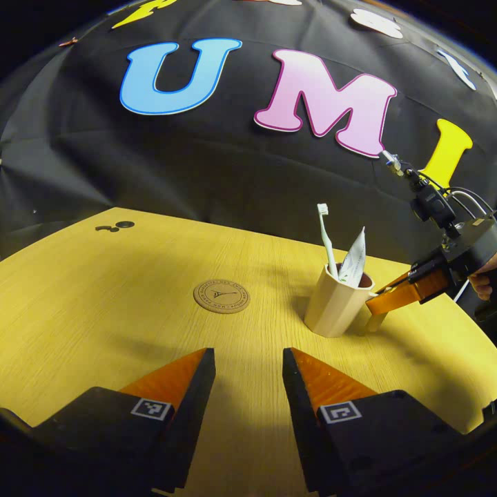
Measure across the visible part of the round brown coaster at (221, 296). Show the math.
Physical size ≈ 9.4 cm
Edge pixels: (193, 296), (250, 296)
Size in the image = 250 − 193 = 57 px
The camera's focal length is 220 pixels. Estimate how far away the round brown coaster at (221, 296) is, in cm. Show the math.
Depth = focal length × physical size / size in the image = 220 × 9.4 / 57 = 36.3 cm
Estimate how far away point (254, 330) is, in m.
0.293
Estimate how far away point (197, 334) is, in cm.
26.3
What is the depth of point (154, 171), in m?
0.570
